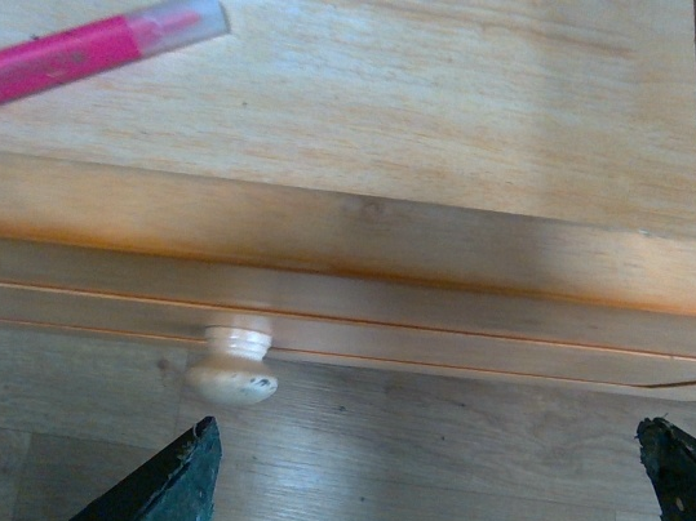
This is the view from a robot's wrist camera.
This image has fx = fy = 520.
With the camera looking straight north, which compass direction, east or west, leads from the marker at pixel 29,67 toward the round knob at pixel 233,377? east
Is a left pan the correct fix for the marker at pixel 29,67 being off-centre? yes
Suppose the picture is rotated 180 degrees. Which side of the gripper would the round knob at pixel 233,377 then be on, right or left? right
